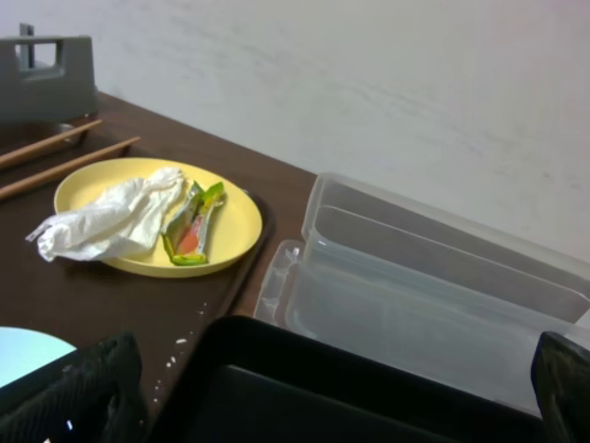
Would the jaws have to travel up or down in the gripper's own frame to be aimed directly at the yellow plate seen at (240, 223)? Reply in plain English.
In the gripper's own frame, the vertical direction toward the yellow plate seen at (240, 223) is down.
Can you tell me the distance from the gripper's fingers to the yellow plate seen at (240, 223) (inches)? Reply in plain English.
The Euclidean distance from the gripper fingertips to the yellow plate seen at (240, 223) is 13.3 inches.
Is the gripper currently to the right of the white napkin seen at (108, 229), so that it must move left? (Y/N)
Y
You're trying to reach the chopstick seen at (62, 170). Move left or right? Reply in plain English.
From the hand's current position, the chopstick seen at (62, 170) is to the left.
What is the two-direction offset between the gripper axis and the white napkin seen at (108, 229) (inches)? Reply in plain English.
In the tool frame, pointing the fingers straight at the white napkin seen at (108, 229) calls for a shift of 7.2 inches to the left and 2.8 inches down.
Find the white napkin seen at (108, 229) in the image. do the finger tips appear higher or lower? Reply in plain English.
The finger tips are lower in the image.
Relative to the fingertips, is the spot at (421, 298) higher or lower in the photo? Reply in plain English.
In the photo, the spot at (421, 298) appears higher than the fingertips.
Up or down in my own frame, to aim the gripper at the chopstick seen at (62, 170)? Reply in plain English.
In gripper coordinates, the vertical direction toward the chopstick seen at (62, 170) is down.
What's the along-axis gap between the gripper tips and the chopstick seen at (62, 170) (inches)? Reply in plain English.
Projected onto the approach axis, the distance from the fingertips to the chopstick seen at (62, 170) comes to 12.0 inches.
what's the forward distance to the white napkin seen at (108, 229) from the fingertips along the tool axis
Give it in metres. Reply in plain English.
The approach-axis offset between the TCP and the white napkin seen at (108, 229) is 0.218 metres.
